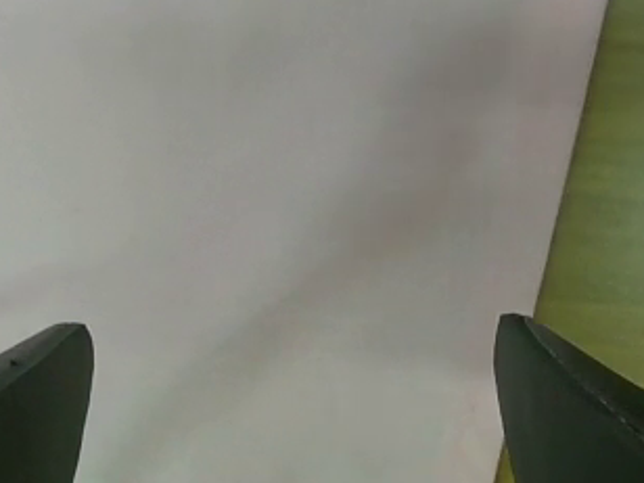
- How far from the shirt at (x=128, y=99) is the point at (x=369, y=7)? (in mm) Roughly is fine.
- about 75 millimeters
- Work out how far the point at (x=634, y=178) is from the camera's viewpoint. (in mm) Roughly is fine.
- about 207 millimeters
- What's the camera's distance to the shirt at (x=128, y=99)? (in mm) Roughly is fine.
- about 236 millimeters
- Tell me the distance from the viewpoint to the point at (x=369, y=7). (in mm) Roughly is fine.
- about 208 millimeters
